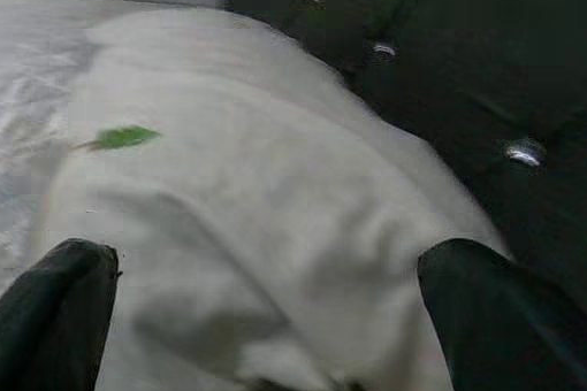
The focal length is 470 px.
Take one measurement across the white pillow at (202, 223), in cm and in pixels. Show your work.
True size ≈ 30.3 cm
Endpoints: (38, 239), (470, 199)
Size in the image = sqrt((470 - 38)^2 + (239 - 199)^2) = 434 px
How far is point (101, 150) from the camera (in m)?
0.310
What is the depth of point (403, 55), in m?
0.516
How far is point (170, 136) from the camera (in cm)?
31.5
